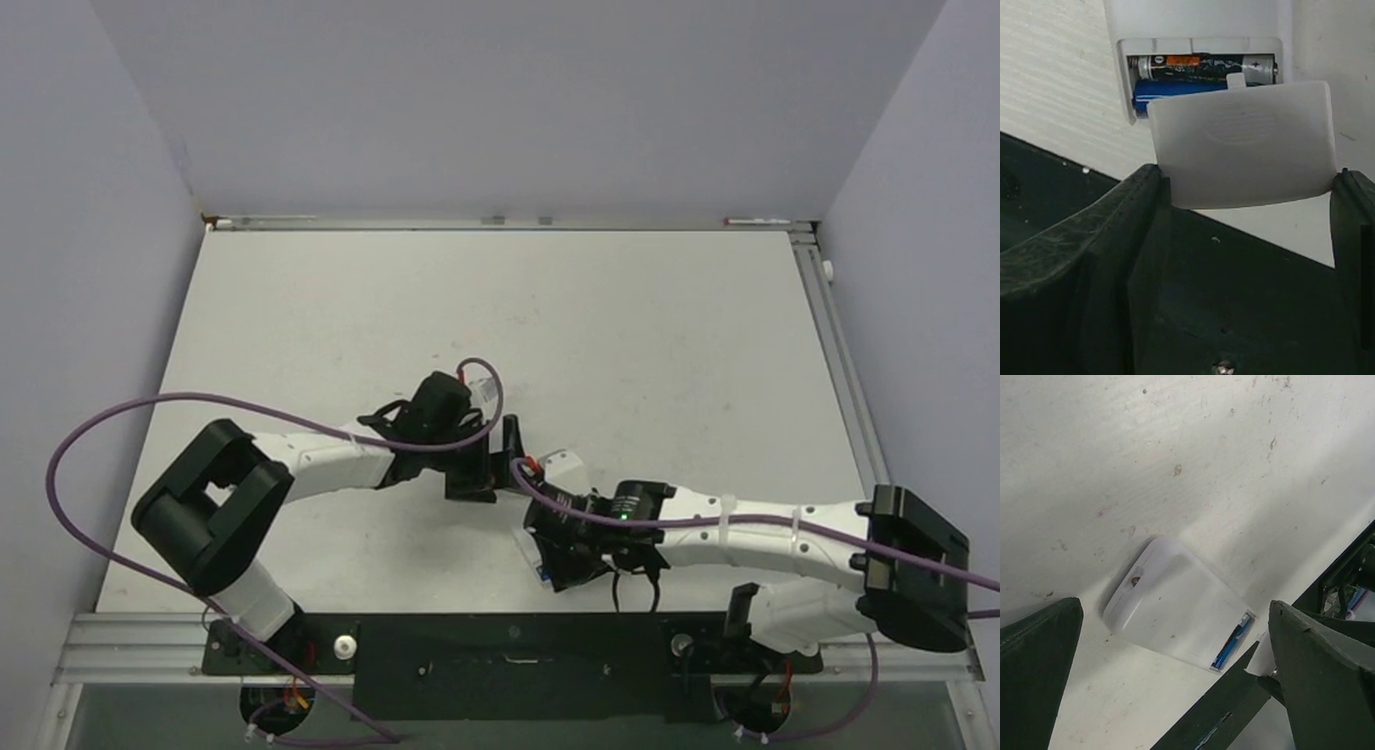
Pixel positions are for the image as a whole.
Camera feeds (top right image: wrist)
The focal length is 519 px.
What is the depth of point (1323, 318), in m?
0.22
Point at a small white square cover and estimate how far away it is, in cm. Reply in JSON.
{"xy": [1241, 139], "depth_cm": 13.9}
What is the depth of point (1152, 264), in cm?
13.6
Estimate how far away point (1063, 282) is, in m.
0.07
